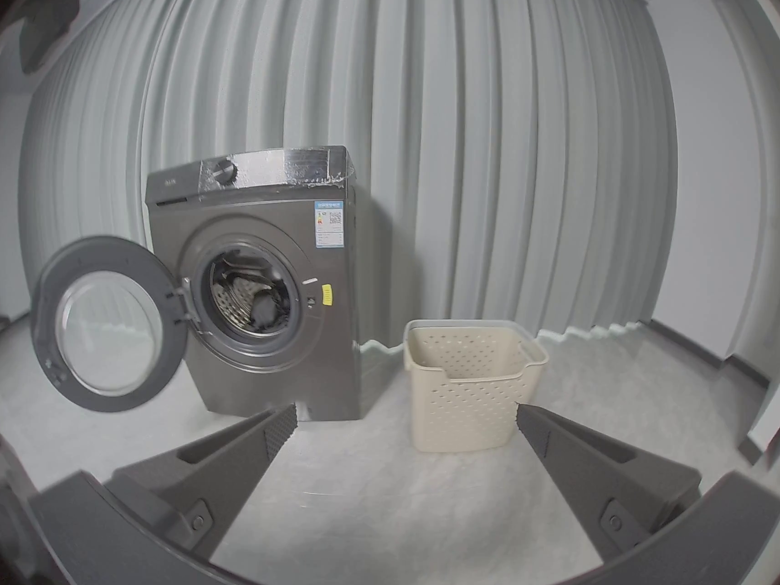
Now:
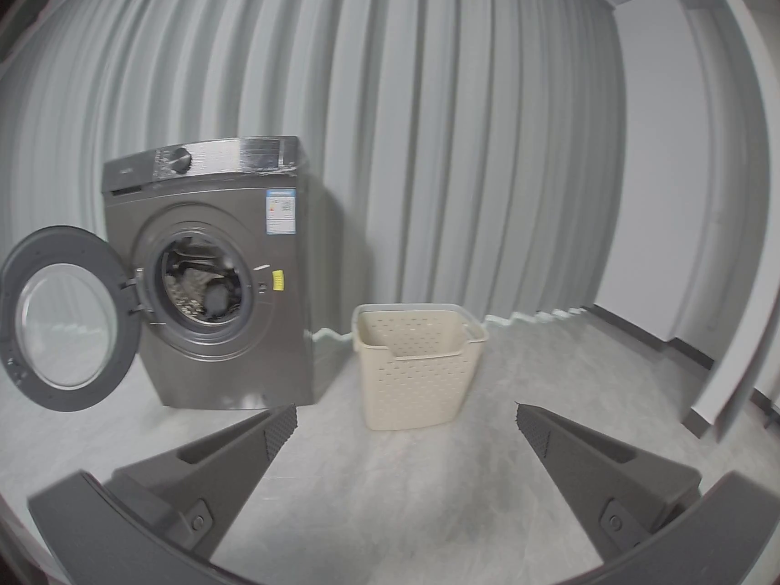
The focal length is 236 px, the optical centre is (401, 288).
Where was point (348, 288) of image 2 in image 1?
[397, 300]
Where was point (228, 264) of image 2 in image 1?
[276, 275]
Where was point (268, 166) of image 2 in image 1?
[315, 177]
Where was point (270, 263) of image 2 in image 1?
[319, 276]
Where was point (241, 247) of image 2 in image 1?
[289, 260]
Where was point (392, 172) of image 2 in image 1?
[441, 181]
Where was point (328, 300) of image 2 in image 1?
[376, 313]
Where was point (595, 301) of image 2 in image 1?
[652, 315]
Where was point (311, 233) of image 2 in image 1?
[359, 245]
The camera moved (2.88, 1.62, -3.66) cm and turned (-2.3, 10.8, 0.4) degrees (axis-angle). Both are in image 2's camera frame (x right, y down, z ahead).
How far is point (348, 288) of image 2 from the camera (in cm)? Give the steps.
Same point in image 1: (397, 300)
Lens distortion: small
Corrected for the turn = (397, 300) rotated by (2.3, -10.8, -0.4) degrees = (352, 291)
Parallax in x = 352 − 348 = 4 px, too small to triangulate
Depth by eye ≈ 115.7 cm
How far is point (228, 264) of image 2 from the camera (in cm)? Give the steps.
Same point in image 1: (276, 275)
Lens distortion: too large to triangulate
Depth by eye ≈ 74.6 cm
